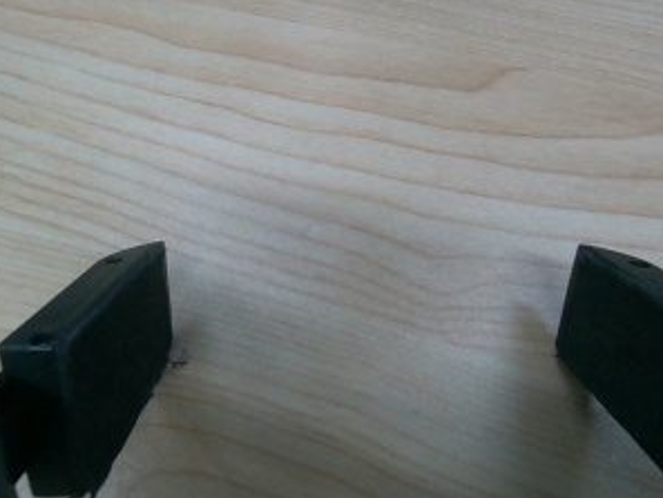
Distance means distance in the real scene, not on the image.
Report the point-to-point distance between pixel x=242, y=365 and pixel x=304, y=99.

About 0.074 m.

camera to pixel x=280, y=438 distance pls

About 0.091 m.

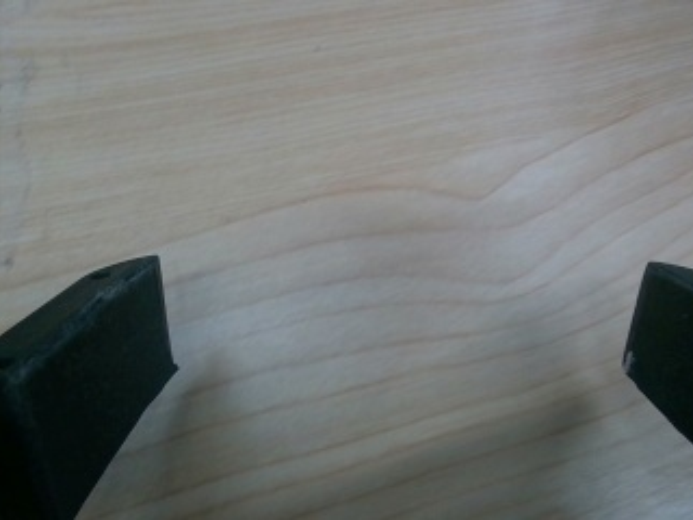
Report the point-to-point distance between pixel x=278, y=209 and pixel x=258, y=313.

About 0.029 m.

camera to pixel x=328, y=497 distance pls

About 0.094 m.

